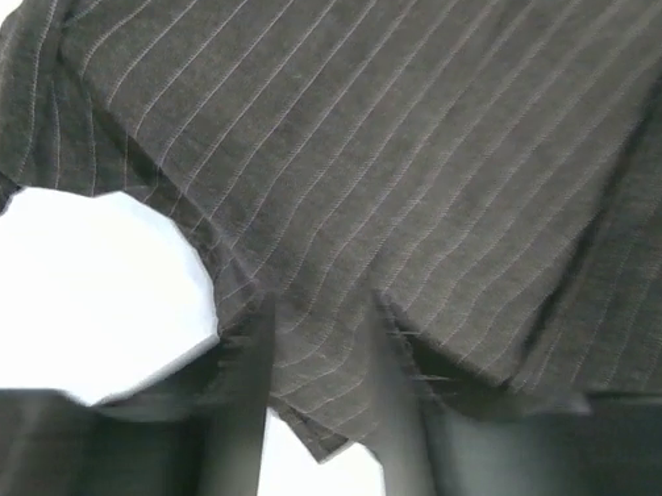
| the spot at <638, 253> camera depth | 19.7 cm |
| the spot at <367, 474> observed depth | 25.7 cm |
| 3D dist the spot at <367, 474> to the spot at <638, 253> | 16.2 cm |
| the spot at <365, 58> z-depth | 19.8 cm |
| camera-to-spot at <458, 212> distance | 21.2 cm |
